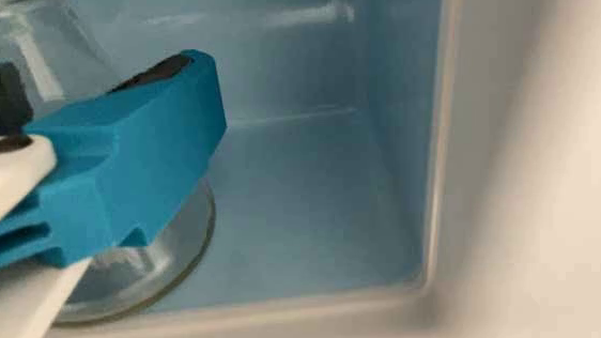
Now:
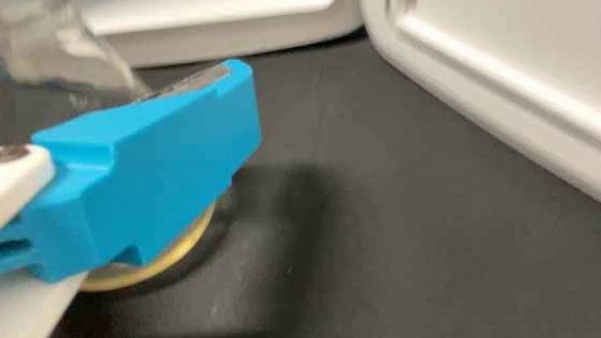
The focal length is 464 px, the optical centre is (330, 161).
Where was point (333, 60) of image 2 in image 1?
out of view
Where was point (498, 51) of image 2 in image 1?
out of view
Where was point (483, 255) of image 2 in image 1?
out of view
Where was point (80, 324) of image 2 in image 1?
out of view
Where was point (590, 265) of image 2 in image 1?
out of view
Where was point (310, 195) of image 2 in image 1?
out of view
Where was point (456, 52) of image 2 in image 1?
out of view
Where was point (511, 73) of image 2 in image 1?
out of view
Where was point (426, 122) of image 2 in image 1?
out of view
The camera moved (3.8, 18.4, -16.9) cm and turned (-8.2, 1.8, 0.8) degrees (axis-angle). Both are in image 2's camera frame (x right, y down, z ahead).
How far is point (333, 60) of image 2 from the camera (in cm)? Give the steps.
Same point in image 1: out of view, so can't triangulate
Estimated depth: about 30.7 cm
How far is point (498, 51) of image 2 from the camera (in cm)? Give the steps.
Same point in image 1: out of view, so can't triangulate
Estimated depth: about 21.5 cm
